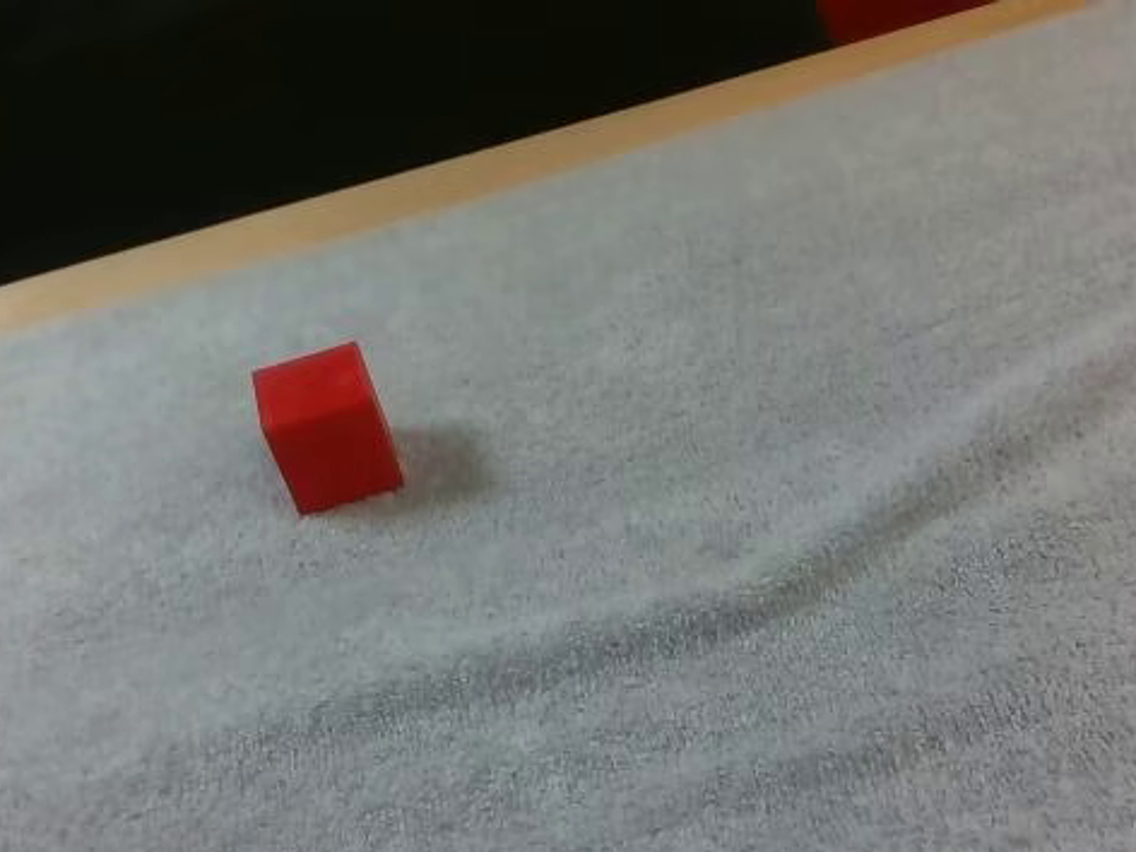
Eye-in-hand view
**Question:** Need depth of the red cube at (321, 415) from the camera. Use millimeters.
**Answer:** 491 millimeters.

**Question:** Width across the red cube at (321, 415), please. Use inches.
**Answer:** 1.5 inches.

